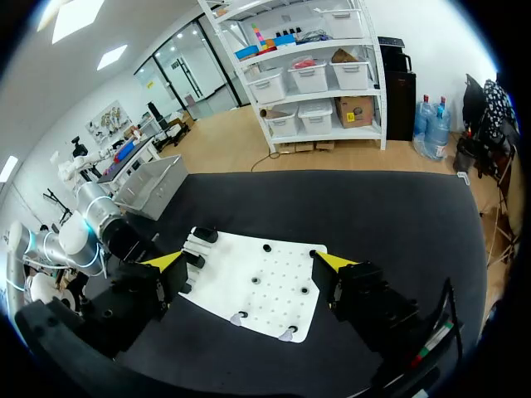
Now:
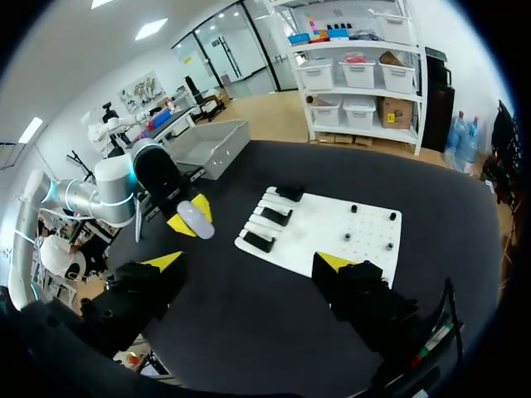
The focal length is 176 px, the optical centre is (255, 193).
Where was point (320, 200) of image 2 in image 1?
[235, 239]
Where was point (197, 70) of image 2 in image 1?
[160, 94]
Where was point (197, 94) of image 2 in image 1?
[160, 120]
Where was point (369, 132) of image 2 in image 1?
[329, 135]
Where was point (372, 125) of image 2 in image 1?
[332, 128]
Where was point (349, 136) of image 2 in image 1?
[310, 143]
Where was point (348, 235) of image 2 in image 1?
[256, 279]
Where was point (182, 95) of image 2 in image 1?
[148, 121]
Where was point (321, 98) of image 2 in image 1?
[276, 109]
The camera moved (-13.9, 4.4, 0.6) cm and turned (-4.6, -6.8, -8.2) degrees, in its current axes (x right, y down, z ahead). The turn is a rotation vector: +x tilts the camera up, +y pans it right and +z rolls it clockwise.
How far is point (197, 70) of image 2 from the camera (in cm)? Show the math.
Same point in image 1: (160, 94)
Lens distortion: too large to triangulate
Depth ≈ 366.9 cm
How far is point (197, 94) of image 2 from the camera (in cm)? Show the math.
Same point in image 1: (160, 120)
Lens distortion: too large to triangulate
Depth ≈ 331.9 cm
